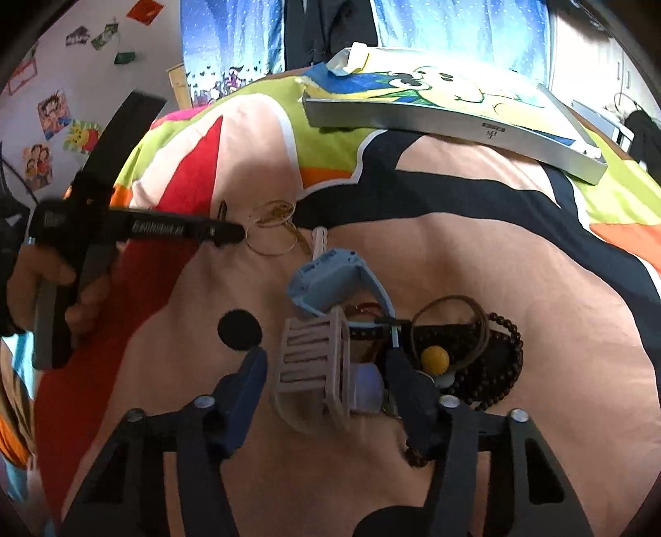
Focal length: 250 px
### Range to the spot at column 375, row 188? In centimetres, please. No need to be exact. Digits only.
20

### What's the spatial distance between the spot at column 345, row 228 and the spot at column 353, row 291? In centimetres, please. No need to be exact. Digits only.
6

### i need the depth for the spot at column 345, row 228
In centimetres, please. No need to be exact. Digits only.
20

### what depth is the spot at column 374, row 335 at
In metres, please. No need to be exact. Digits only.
0.15

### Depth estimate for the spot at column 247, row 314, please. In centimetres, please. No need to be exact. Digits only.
15

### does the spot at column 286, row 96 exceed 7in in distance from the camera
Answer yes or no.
yes

